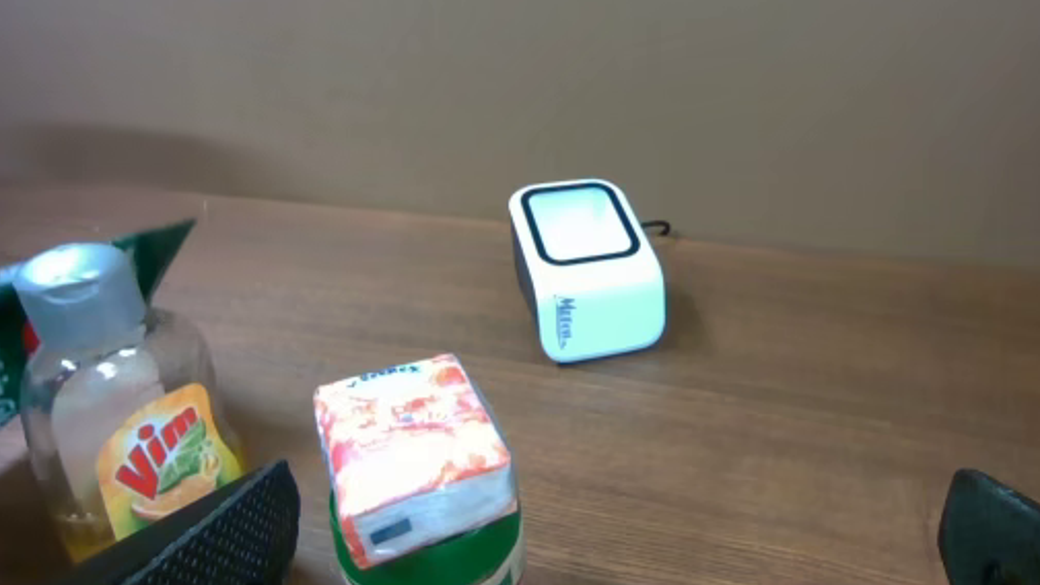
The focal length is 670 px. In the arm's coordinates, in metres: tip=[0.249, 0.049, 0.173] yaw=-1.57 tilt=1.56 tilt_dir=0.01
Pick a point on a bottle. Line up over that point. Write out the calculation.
Bottle: pixel (128, 433)
Where the gripper would land: below the picture
Offset right in the picture ~ -0.170 m
Offset up in the picture ~ 0.108 m
Picture right, in the arm's axes = (cos(yaw), sin(yaw)) = (cos(-1.57), sin(-1.57)) = (0.001, -1.000)
Picture up, in the arm's axes = (-sin(yaw), cos(yaw)) = (1.000, 0.001)
Move = offset right * picture right + offset up * picture up = -0.170 * (0.001, -1.000) + 0.108 * (1.000, 0.001) = (0.108, 0.170) m
Target = tip + move = (0.249, 0.049) + (0.108, 0.170) = (0.357, 0.219) m
Length of the move = sqrt(0.108**2 + 0.170**2) = 0.201 m
Lined up before moving (within 0.02 m)? 0.201 >= 0.02, so no
